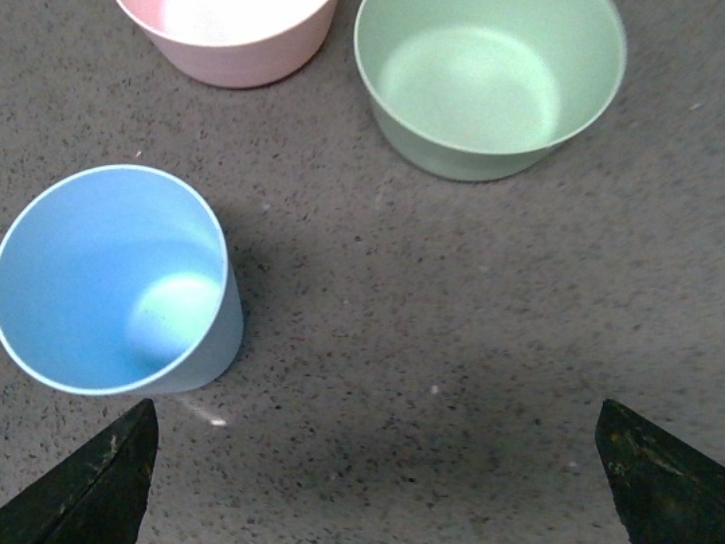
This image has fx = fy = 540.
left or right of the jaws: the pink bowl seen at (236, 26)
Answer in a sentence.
In the photo, the pink bowl is found to the left of the gripper.
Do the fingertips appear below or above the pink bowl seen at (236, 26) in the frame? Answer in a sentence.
The fingertips appear below the pink bowl seen at (236, 26) in the frame.
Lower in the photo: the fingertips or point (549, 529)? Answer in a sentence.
In the photo, point (549, 529) appears lower than the fingertips.
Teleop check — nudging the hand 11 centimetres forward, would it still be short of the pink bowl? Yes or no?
yes
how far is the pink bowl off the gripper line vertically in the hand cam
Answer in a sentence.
Relative to where the jaws point in the wrist view, the pink bowl is 5.0 centimetres up.
